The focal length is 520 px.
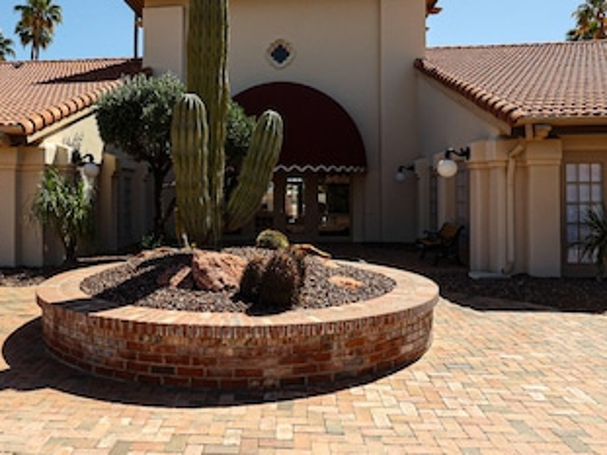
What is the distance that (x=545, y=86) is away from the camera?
54.8 ft

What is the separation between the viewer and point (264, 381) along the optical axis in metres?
6.74

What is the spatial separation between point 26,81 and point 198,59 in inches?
534

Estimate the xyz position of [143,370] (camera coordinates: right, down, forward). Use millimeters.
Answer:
(-2115, 1835, 6683)

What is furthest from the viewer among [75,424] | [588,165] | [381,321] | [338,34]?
[338,34]

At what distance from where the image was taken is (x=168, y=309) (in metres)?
7.34

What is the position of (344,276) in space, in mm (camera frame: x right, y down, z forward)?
(686, 871, 9933)

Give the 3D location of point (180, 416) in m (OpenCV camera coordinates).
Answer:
(-1.42, 2.11, 5.87)

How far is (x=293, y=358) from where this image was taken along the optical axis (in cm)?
684

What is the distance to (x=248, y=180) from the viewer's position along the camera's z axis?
10.4 metres

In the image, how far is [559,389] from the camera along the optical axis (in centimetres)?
737

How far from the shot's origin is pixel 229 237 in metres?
21.7

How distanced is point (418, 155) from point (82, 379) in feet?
59.8

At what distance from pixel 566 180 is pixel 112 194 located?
1410cm

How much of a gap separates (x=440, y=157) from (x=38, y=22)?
36.1 m

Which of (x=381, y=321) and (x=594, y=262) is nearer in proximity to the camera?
(x=381, y=321)

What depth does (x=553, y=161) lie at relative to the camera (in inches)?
560

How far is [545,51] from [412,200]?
8466mm

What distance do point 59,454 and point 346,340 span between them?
3.71 metres

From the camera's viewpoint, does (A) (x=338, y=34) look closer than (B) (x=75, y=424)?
No

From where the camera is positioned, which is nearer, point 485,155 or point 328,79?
point 485,155

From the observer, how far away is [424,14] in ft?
73.7

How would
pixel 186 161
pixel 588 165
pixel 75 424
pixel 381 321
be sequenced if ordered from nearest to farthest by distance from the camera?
pixel 75 424, pixel 381 321, pixel 186 161, pixel 588 165
